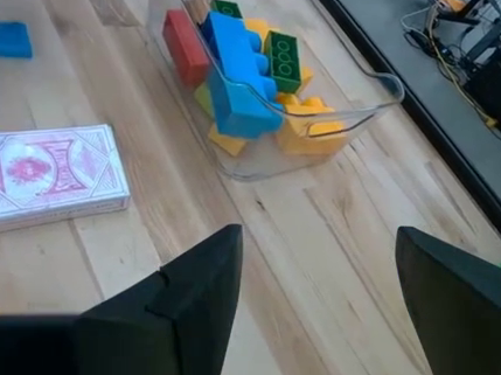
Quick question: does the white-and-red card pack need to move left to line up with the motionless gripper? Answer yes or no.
no

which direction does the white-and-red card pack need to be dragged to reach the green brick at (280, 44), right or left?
right

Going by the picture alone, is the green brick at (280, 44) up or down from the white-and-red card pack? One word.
up

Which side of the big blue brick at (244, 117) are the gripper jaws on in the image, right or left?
right

